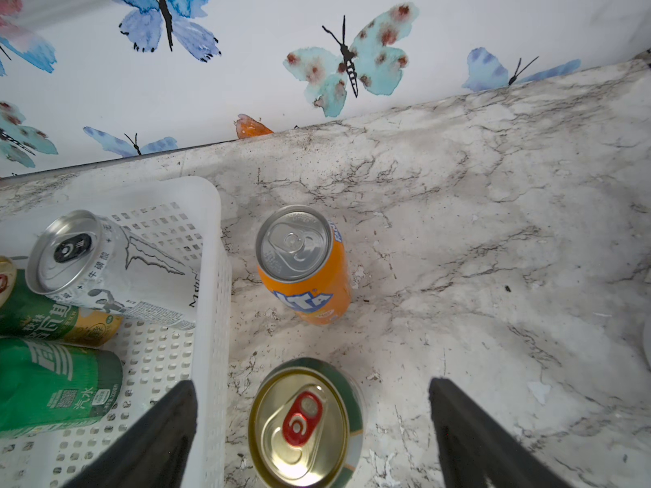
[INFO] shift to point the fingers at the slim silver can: left 132 millimetres and up 0 millimetres
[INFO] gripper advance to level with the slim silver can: 80 millimetres
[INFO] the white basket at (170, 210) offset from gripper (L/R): left 131 millimetres
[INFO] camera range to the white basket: 259 millimetres
